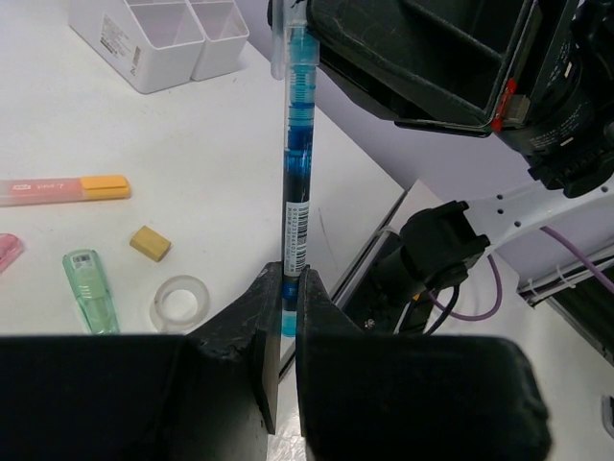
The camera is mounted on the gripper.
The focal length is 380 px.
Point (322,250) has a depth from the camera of 499 mm.
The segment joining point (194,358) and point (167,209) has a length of 395 mm.
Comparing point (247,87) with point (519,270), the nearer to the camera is point (247,87).
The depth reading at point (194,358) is 40 mm.
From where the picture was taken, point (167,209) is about 408 mm away.
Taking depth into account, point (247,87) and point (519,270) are 606 mm apart.
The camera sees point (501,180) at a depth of 658 mm.
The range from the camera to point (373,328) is 456 mm.
